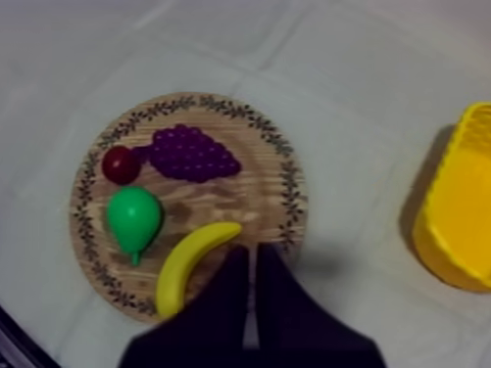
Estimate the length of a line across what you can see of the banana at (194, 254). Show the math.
Actual span ≈ 12.0 cm
Edges: (155, 307), (220, 222)
Apparent span = sqrt((220 - 155)^2 + (307 - 222)^2) = 107 px
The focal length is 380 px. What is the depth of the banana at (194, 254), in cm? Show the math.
Depth = focal length * actual span / apparent span = 380 * 12.0 / 107 = 42.6 cm
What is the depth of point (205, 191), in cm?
46.6
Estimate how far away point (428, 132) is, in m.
0.498
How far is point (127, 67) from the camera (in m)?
0.530
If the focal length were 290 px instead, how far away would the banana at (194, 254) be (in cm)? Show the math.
Depth = focal length * actual span / apparent span = 290 * 12.0 / 107 = 32.5 cm
